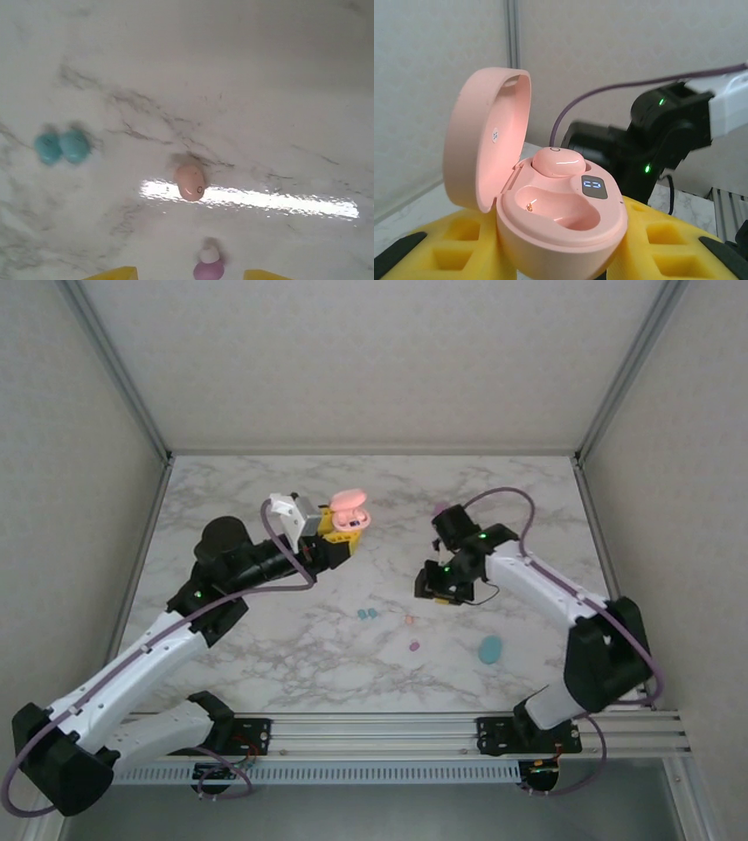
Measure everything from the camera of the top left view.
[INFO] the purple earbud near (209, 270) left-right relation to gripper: right
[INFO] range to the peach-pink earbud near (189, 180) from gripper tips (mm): 88
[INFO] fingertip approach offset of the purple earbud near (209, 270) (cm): 7.6
